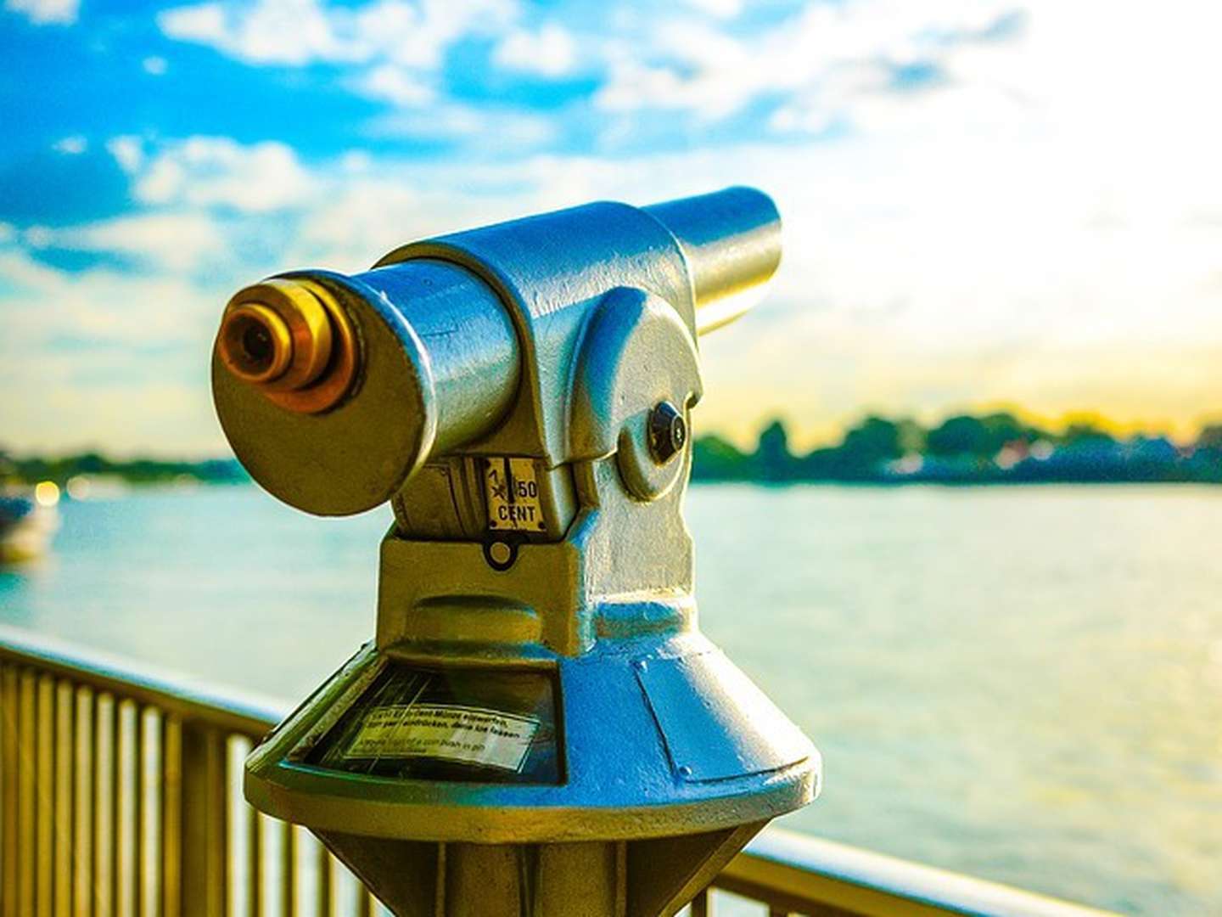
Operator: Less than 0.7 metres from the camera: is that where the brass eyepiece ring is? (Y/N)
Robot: N.
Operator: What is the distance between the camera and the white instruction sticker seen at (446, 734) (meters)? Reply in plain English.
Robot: I'd estimate 1.53 metres.
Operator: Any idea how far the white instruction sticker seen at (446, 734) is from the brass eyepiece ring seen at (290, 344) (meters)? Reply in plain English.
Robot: Estimated: 0.28 metres.
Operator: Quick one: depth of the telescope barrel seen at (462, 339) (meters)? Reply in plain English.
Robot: It's roughly 1.50 metres from the lens.
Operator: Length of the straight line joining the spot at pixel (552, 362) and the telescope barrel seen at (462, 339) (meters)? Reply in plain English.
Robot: roughly 0.08 metres
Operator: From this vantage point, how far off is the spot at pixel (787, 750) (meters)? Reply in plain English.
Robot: Around 1.61 metres.
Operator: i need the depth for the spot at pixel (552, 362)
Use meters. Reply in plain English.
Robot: Roughly 1.55 metres.
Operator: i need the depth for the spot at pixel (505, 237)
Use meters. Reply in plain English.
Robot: Close to 1.58 metres.
